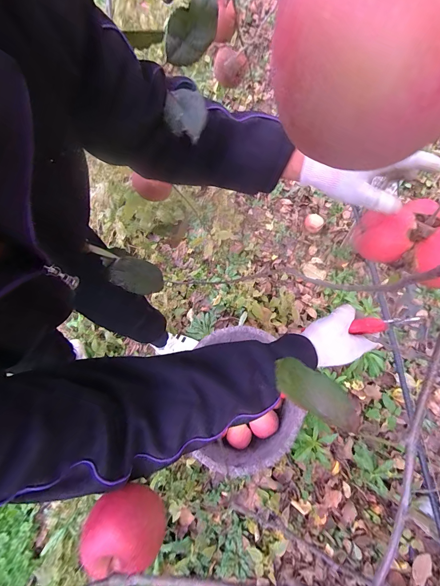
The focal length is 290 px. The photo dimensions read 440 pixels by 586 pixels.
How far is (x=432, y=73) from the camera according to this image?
0.250ft

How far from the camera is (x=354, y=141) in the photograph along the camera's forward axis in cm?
10.2

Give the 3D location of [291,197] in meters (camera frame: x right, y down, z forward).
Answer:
(0.348, -0.461, 1.400)

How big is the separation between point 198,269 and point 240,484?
777 mm

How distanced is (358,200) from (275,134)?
123 mm

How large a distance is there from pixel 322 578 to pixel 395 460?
39.7 cm

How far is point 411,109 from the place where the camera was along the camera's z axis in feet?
0.275

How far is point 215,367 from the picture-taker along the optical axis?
13.36 inches

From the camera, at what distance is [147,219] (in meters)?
1.333

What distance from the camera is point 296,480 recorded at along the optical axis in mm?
929

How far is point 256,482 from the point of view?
0.908 metres

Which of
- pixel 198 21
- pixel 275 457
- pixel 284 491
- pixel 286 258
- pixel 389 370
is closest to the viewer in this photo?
pixel 198 21

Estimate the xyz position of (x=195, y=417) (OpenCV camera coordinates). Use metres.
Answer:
(-0.025, 0.130, 0.309)

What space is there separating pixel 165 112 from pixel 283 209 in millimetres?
1132

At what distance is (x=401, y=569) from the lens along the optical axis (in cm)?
84.8

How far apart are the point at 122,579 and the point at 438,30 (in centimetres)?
35.2

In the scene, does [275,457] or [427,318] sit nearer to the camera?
[275,457]

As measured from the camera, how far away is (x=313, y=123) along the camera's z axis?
0.101 metres

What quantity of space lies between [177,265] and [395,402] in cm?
98.7

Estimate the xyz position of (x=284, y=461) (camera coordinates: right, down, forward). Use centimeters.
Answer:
(20.8, 54.1, 94.2)

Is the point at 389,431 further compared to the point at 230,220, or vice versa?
the point at 230,220

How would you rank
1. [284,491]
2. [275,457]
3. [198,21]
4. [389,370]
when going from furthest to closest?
[389,370]
[284,491]
[275,457]
[198,21]

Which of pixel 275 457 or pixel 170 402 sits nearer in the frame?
pixel 170 402
